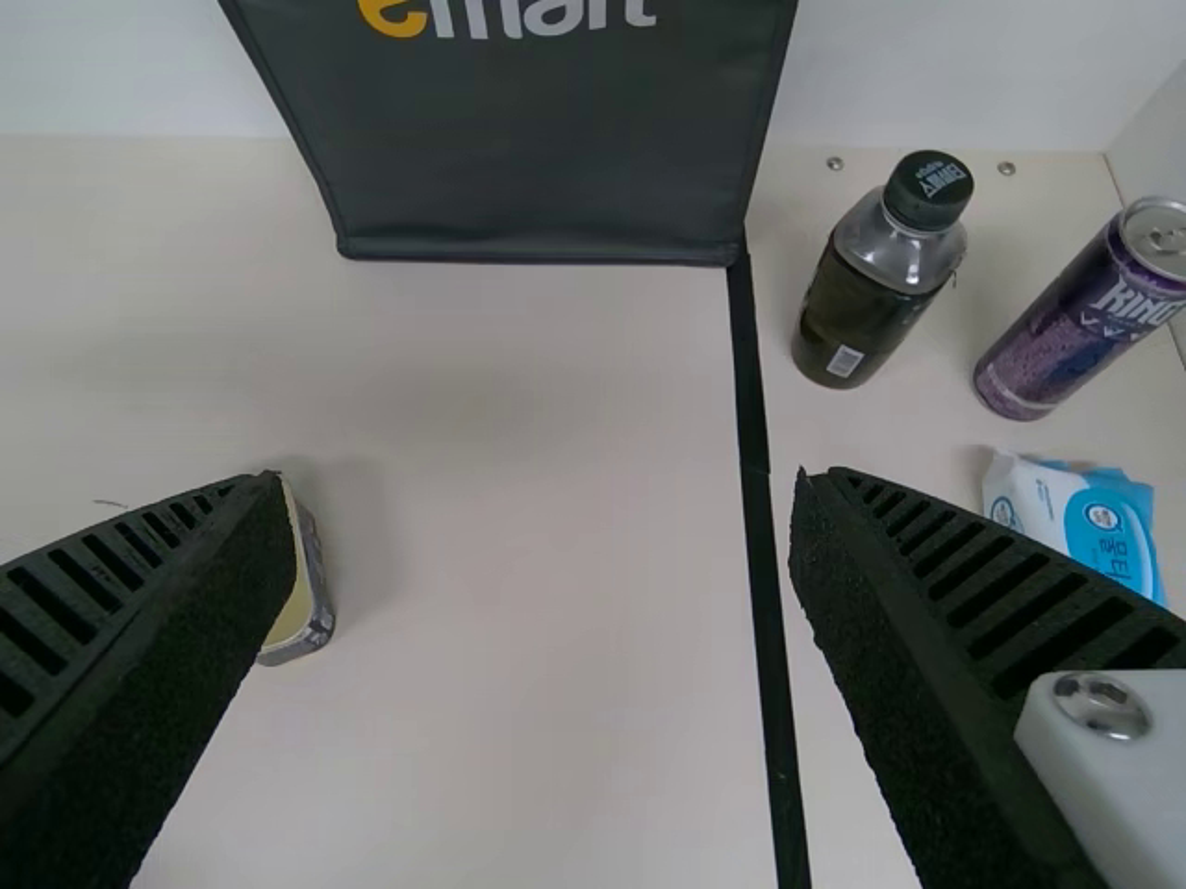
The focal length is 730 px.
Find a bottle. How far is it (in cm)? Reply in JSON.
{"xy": [879, 278], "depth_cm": 40.4}
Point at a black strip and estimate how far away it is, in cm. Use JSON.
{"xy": [766, 538], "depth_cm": 46.0}
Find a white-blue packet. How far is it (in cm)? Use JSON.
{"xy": [1073, 526], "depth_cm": 42.2}
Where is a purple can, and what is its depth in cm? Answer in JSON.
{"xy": [1085, 317], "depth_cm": 40.4}
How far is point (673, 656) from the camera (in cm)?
42.8
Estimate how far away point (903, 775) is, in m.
0.08
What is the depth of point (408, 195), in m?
0.50
